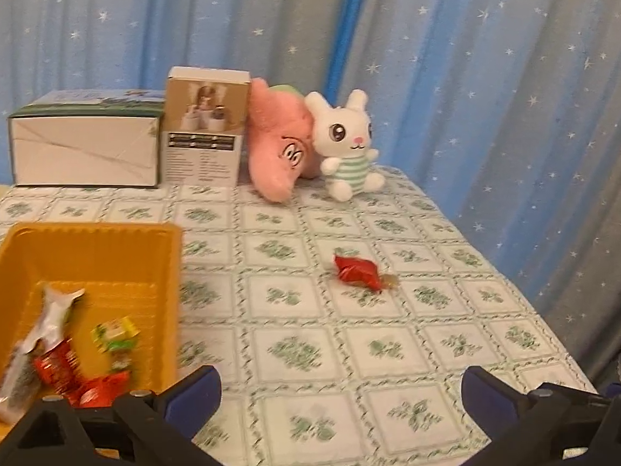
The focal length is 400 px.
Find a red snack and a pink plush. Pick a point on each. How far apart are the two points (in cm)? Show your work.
Red snack: at (353, 271), depth ≈ 49.4 cm
Pink plush: at (281, 154), depth ≈ 64.0 cm
Gap across the image ≈ 22.3 cm
Depth gap = 64.0 − 49.4 = 14.6 cm
Distance = √(gap across the image² + depth gap²) = √(22.3² + 14.6²) = 26.7 cm
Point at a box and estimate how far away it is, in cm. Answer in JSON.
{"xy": [72, 137], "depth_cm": 50.1}
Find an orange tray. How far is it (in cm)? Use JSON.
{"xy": [125, 266], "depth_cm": 40.5}
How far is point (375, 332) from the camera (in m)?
0.450
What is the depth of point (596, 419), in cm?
7.8
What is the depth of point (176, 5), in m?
0.720
